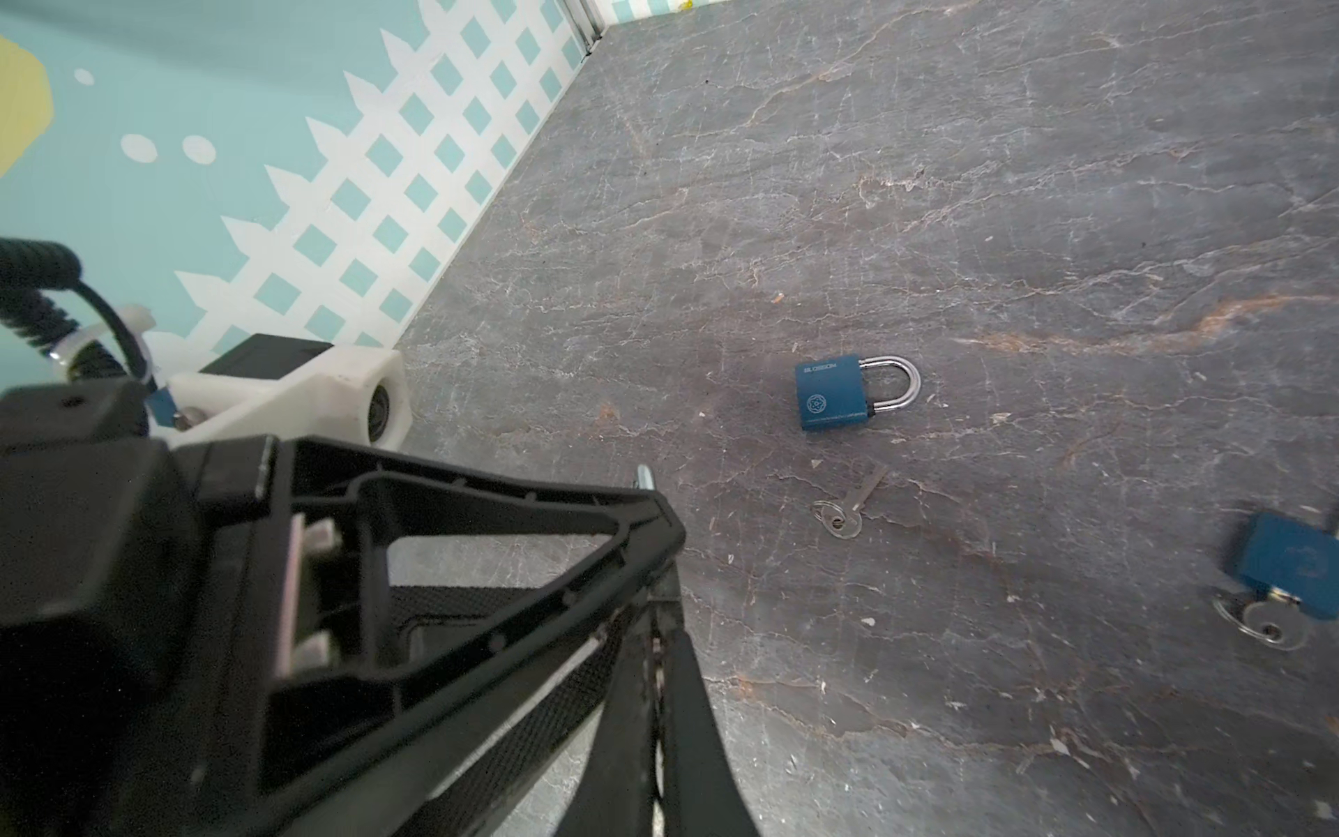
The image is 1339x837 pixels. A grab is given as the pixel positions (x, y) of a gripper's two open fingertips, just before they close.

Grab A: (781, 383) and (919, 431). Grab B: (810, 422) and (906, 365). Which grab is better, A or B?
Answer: A

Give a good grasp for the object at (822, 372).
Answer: [[849, 347], [866, 445]]

